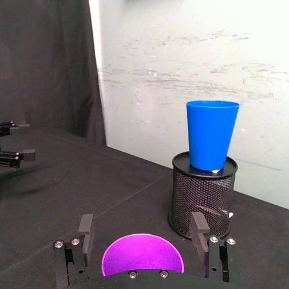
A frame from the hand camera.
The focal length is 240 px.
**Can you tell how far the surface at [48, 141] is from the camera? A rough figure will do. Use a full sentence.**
The distance between the camera and the surface at [48, 141] comes out to 28 inches.

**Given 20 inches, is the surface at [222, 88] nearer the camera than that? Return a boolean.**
false

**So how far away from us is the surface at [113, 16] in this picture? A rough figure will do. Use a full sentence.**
The estimated depth of the surface at [113, 16] from the camera is 36 inches.

